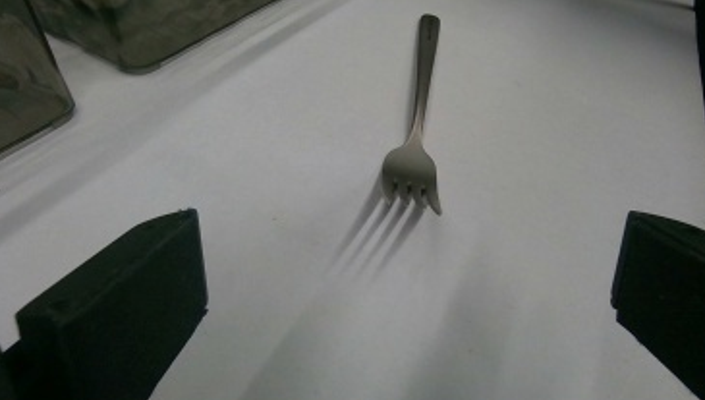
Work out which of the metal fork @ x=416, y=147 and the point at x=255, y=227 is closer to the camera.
The point at x=255, y=227 is the nearer one.
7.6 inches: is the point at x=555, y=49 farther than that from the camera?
Yes
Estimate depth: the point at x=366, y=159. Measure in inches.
It's about 7.2 inches away.
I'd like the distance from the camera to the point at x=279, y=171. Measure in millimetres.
The depth is 172 millimetres.
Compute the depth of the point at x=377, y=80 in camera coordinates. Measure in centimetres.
Roughly 22.1 centimetres from the viewpoint.
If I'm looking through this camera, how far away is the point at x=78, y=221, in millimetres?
146 millimetres.
